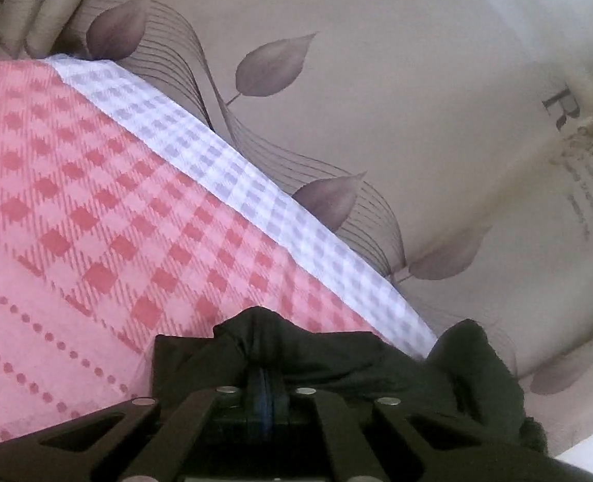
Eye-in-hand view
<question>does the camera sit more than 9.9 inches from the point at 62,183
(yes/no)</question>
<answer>No</answer>
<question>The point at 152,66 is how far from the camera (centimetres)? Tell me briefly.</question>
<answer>The range from the camera to the point at 152,66 is 34.7 centimetres.</answer>
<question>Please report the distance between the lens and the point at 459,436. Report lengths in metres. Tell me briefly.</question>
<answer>The point at 459,436 is at a depth of 0.075 metres.</answer>
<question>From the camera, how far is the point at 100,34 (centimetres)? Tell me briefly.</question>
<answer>The point at 100,34 lies at roughly 30.7 centimetres from the camera.</answer>
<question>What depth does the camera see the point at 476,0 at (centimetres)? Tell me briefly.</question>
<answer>From where the picture was taken, the point at 476,0 is about 28.4 centimetres away.</answer>
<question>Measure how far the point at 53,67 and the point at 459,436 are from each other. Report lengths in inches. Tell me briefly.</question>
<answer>From the point at 53,67 to the point at 459,436 it is 13.2 inches.</answer>
